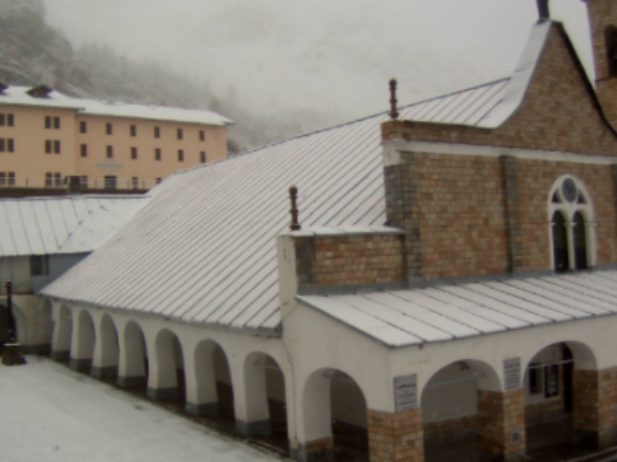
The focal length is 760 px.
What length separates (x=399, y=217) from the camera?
1501cm

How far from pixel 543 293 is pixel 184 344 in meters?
8.38

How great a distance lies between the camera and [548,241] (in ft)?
57.2

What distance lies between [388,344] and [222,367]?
37.1 ft

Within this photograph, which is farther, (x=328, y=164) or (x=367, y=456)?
(x=328, y=164)

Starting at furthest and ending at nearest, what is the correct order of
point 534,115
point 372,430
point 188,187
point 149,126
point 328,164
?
point 149,126 > point 188,187 > point 328,164 > point 534,115 > point 372,430

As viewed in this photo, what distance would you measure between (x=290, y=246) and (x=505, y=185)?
5.51 metres

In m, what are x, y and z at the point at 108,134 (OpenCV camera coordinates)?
(-15.41, -7.50, 59.65)

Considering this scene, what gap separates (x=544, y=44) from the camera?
57.9ft

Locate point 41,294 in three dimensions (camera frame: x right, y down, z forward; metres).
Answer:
(-10.04, 2.40, 29.29)

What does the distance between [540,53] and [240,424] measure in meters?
10.9

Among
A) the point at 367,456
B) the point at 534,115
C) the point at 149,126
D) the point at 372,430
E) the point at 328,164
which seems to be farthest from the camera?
the point at 149,126

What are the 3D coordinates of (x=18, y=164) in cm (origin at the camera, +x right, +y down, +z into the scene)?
(-1988, -459, 5356)

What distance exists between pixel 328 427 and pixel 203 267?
6908 millimetres

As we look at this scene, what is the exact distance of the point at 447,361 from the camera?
1249cm

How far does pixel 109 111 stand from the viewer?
5968 cm

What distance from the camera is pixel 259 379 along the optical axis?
16.2m

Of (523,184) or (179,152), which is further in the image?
(179,152)

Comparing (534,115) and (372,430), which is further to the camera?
(534,115)

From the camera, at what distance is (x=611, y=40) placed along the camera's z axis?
22837mm

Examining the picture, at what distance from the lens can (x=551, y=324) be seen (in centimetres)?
1396

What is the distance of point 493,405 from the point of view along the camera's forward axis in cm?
1330

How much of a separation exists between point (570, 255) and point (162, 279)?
1077cm
